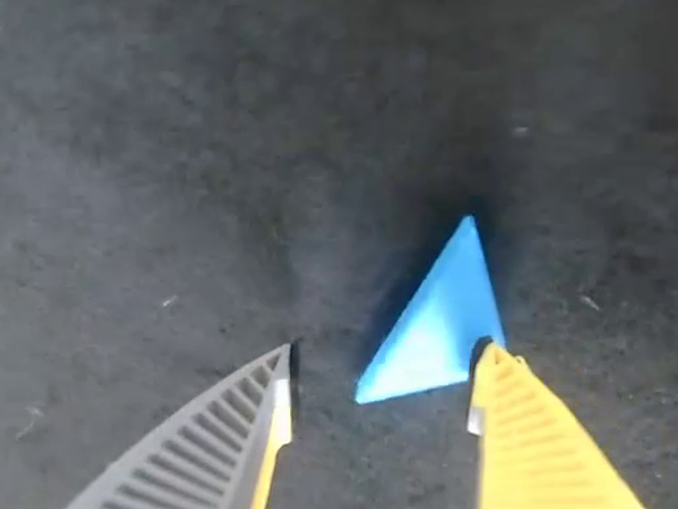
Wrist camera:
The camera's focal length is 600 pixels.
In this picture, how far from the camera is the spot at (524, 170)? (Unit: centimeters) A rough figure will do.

around 14 centimeters

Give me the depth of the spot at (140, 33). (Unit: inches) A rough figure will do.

around 5 inches

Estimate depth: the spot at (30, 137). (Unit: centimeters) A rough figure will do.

around 15 centimeters

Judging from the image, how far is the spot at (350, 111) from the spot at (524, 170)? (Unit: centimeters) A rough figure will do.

around 4 centimeters

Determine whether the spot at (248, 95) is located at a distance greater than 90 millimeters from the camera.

yes

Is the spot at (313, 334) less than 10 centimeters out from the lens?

no

